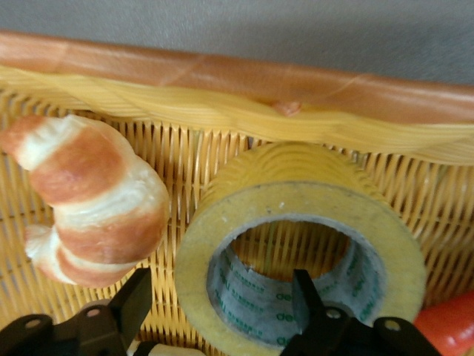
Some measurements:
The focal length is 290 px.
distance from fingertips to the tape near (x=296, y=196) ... 0.09 metres
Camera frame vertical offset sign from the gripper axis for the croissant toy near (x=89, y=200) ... up
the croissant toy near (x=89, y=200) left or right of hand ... left
